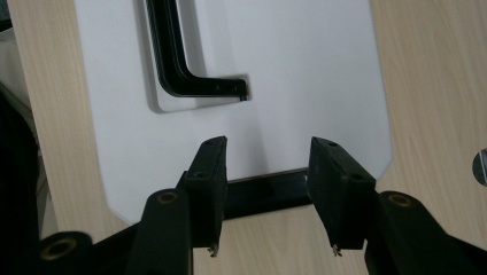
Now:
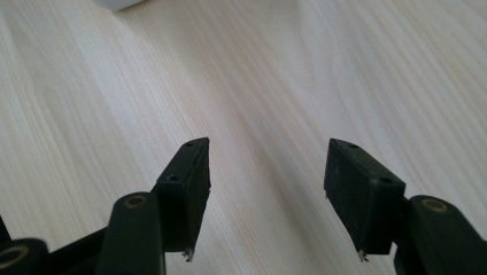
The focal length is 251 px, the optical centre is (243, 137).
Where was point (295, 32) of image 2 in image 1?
[283, 217]
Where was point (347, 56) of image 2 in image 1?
[307, 238]
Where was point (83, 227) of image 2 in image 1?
out of view
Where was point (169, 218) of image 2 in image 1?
on the gripper
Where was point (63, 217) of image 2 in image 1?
out of view
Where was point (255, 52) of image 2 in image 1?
[257, 222]
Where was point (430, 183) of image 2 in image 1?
out of view
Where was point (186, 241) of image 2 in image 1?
on the gripper
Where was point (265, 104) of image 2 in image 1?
[255, 254]
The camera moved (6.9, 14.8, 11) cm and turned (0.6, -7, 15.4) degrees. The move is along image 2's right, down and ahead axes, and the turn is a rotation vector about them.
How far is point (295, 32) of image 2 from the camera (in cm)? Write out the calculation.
Same point in image 1: (283, 217)
Lens distortion: small
Without the rotation = (283, 217) rotated by (-0.6, 7, -15.4) degrees = (336, 204)
Disparity in y = 204 - 32 = 172 px
Pixels from centre = 204 - 137 = 67 px
Depth = (focal length × move down - pixels from centre × move ahead) / disparity = (251 × 14.8 - 67 × 11) / 172 = (3714.8 - 737) / 172 = 2977.8 / 172 = 17.3 cm
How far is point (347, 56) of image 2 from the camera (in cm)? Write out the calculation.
Same point in image 1: (307, 238)
Lens distortion: small
Without the rotation = (307, 238) rotated by (-0.6, 7, -15.4) degrees = (368, 220)
Disparity in y = 220 - 56 = 164 px
Pixels from centre = 220 - 137 = 83 px
Depth = (focal length × move down - pixels from centre × move ahead) / disparity = (251 × 14.8 - 83 × 11) / 164 = (3714.8 - 913) / 164 = 2801.8 / 164 = 17.1 cm
